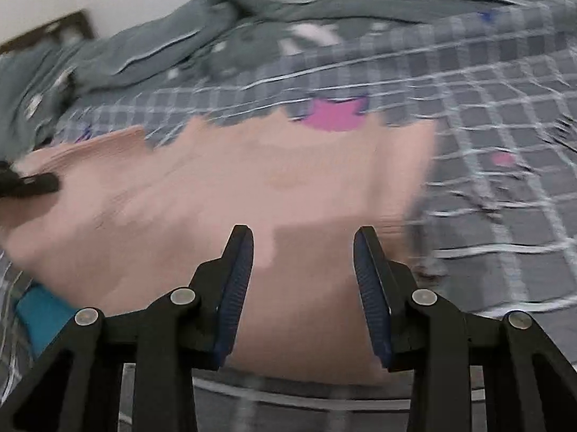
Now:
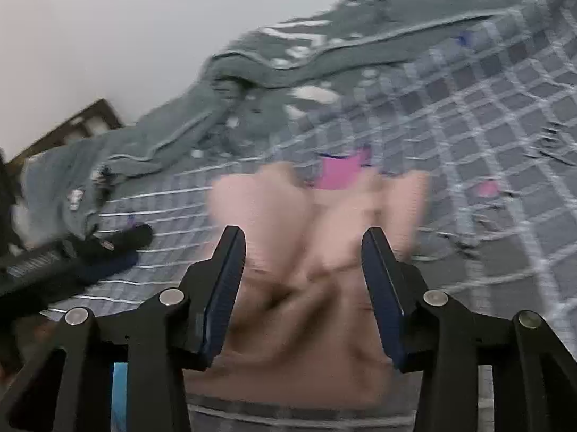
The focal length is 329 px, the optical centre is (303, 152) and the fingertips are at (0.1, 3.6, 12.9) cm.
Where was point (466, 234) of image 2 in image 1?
[484, 196]
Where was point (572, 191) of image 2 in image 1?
out of view
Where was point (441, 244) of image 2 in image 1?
[455, 202]
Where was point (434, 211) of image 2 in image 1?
[444, 169]
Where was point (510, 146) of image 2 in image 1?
[524, 126]
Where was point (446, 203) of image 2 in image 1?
[459, 164]
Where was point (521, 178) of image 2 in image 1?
[539, 157]
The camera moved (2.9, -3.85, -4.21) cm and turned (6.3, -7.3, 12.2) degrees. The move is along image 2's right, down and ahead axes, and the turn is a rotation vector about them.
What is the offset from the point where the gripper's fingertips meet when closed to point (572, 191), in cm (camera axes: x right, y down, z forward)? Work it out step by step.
Match in image 1: out of view, so can't triangulate
Depth by eye ≈ 18.2 cm
Right of the camera ≈ 19.9 cm
Down from the camera ≈ 2.8 cm
Offset = (right, down, depth) - fingertips = (19.9, 2.8, 18.2) - (0.1, 3.6, 12.9) = (19.8, -0.8, 5.3) cm
Between the fingers? no
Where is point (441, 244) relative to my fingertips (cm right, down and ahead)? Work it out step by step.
Match in image 1: (455, 202)
Lens distortion: noticeable, but triangulation still works here
Without the rotation = (455, 202) rotated by (-6.3, 7.3, -12.2) degrees = (525, 203)
Disparity in x = 525 - 441 = 84 px
Pixels from centre = 525 - 303 = 222 px
Depth = (focal length × move right - pixels from centre × move ahead) / disparity = (329 × 2.9 - 222 × (-4.21)) / 84 = (954.1 - (-934.62)) / 84 = 1888.72 / 84 = 22.5 cm
Right of the camera ≈ 10.3 cm
Down from the camera ≈ 6.9 cm
Offset = (right, down, depth) - fingertips = (10.3, 6.9, 22.5) - (0.1, 3.6, 12.9) = (10.2, 3.3, 9.6) cm
Between the fingers? no
